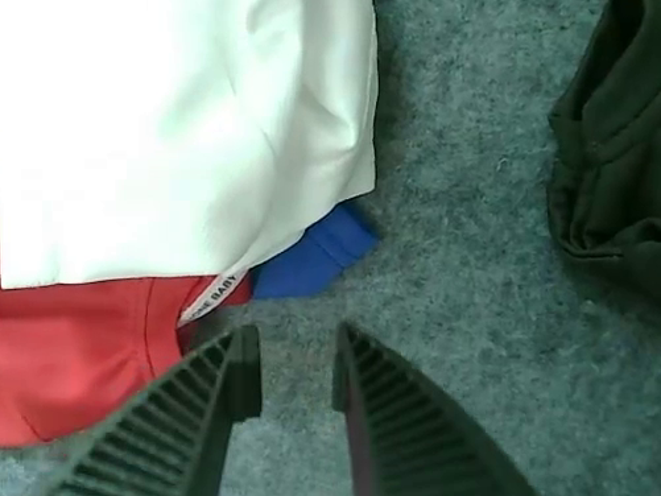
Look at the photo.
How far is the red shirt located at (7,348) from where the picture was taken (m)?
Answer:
0.217 m
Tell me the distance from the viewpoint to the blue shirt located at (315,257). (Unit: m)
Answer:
0.233 m
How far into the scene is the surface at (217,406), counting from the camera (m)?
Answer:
0.106 m
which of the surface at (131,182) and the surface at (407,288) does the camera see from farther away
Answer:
The surface at (407,288)
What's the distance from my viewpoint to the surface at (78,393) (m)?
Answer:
0.219 m
